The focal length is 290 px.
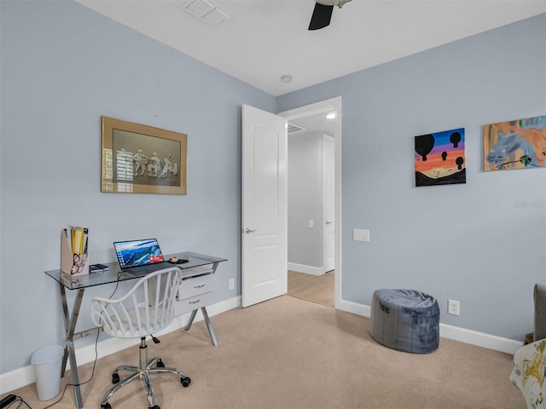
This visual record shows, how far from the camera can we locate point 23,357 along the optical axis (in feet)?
6.36

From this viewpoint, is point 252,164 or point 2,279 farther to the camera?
point 252,164

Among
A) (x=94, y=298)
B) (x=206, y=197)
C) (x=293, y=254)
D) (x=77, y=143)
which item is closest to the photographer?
(x=94, y=298)

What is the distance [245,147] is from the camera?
3.34 m

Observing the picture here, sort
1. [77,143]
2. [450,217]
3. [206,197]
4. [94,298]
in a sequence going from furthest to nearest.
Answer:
[206,197], [450,217], [77,143], [94,298]

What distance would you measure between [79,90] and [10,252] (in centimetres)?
125

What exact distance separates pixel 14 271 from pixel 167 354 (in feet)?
4.08

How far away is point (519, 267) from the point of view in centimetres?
231

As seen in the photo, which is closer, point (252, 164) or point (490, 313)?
point (490, 313)

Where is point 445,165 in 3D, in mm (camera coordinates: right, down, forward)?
(1588, -357, 2635)

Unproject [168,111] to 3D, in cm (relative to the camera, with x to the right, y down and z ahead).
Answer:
(-100, -90, 275)

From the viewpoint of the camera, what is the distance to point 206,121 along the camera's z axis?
3.10m

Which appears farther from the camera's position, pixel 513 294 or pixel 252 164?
pixel 252 164

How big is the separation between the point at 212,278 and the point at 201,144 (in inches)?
56.3

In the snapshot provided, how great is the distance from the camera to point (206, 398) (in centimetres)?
181

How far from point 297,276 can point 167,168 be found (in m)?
3.10

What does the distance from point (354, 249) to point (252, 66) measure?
91.4 inches

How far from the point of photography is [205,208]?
3086 mm

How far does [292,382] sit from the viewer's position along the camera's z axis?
1980 millimetres

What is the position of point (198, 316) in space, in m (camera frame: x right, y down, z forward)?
(-0.79, 1.19, 3.04)

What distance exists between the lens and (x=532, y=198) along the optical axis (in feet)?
7.41

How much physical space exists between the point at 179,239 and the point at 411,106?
2668mm

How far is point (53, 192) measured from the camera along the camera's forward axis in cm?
206
